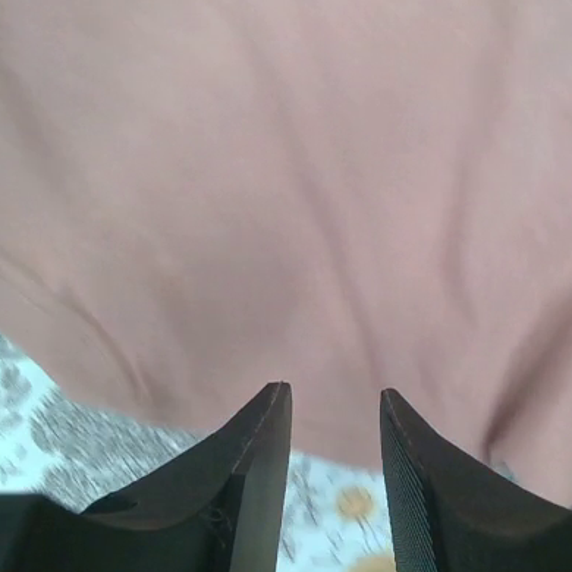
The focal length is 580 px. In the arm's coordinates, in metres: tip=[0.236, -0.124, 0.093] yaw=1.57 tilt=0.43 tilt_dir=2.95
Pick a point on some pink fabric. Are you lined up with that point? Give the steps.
Pink fabric: pixel (509, 197)
Going straight down, the gripper lands at: (315, 282)
Gap right in the image ≈ 0.072 m
Gap up in the image ≈ 0.033 m
Image right, in the arm's axes = (cos(yaw), sin(yaw)) = (cos(1.57), sin(1.57)) = (0.001, 1.000)
Image up, in the arm's axes = (-sin(yaw), cos(yaw)) = (-1.000, 0.001)
Move = gap right × image right + gap up × image up = 0.072 × (0.001, 1.000) + 0.033 × (-1.000, 0.001) = (-0.033, 0.072) m
Goal = tip + move = (0.236, -0.124) + (-0.033, 0.072) = (0.203, -0.052) m
Distance to move = √((-0.033)² + 0.072²) = 0.079 m
Lined up (within 0.02 m)? 0.079 ≥ 0.02, so no
